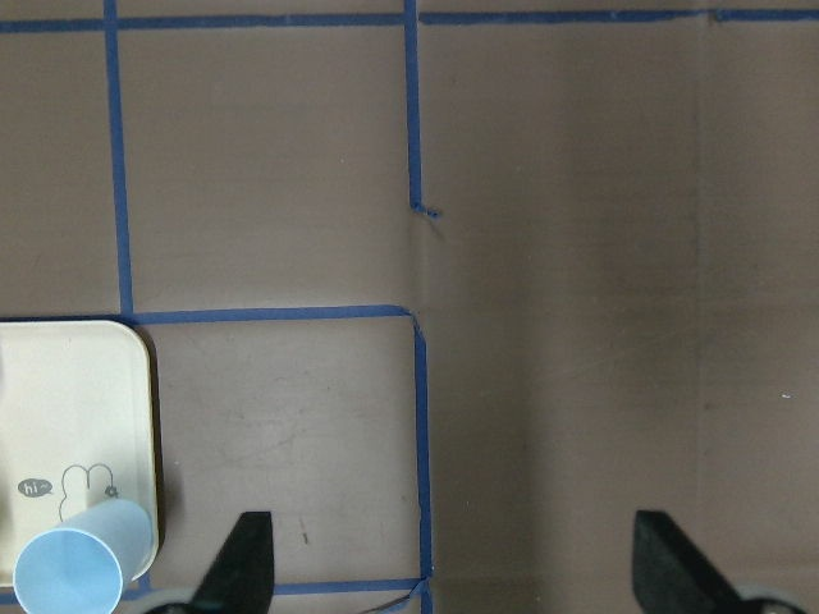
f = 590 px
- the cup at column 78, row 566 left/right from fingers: 281 mm left.
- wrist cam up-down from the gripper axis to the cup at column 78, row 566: 182 mm down.
